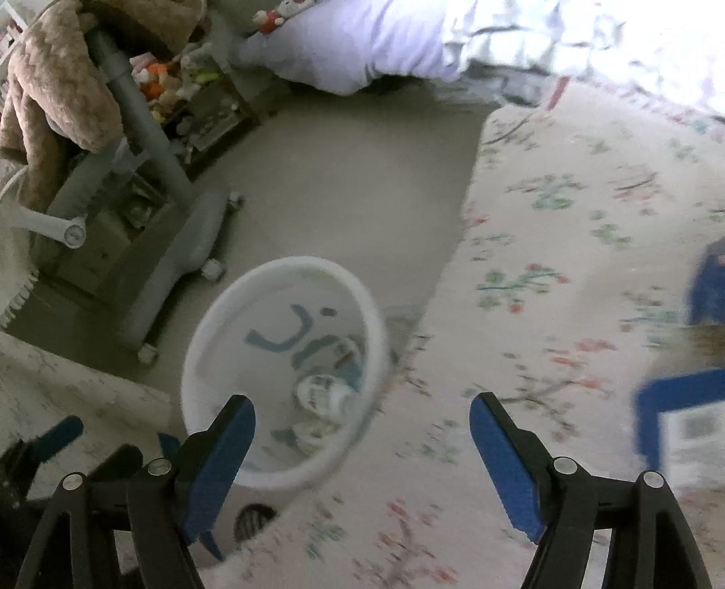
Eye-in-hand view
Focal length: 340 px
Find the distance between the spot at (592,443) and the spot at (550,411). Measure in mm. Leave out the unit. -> 28
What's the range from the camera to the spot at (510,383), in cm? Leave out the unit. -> 15.6
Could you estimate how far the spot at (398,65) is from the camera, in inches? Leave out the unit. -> 24.7
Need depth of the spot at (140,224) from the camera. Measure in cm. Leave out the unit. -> 124.0
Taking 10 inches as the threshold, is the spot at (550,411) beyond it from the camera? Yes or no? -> No.
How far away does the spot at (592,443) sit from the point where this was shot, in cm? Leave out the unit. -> 12.4
